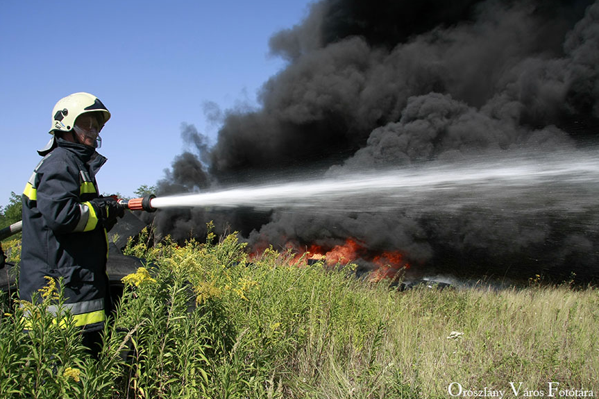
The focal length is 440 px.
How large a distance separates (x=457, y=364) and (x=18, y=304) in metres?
3.34

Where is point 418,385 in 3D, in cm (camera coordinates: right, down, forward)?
(78, 122, 290)

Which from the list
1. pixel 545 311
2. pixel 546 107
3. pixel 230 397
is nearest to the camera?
pixel 230 397

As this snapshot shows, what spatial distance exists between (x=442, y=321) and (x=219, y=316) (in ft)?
9.89

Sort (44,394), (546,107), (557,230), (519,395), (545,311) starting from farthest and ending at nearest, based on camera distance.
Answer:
(546,107) → (557,230) → (545,311) → (519,395) → (44,394)

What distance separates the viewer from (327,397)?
9.72 feet

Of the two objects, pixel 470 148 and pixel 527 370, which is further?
pixel 470 148

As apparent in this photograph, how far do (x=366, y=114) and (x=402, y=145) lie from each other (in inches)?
128

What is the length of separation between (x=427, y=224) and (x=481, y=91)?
5.96 m

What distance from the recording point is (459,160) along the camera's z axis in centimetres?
1133

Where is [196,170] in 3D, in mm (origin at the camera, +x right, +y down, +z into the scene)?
(-4006, -1138, 17211)

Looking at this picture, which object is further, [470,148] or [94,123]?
[470,148]

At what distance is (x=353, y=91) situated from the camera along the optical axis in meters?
14.9

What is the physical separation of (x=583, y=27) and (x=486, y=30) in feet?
10.8

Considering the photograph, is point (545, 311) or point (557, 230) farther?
point (557, 230)

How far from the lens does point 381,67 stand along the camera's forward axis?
14.9 m

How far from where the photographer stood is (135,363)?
2469mm

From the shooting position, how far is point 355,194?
29.5 feet

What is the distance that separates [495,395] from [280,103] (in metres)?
14.5

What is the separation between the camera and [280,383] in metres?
2.98

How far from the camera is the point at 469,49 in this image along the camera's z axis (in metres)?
13.8

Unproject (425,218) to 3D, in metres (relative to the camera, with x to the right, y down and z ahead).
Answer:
(2.87, 0.42, 10.07)

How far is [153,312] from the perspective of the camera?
2.43m
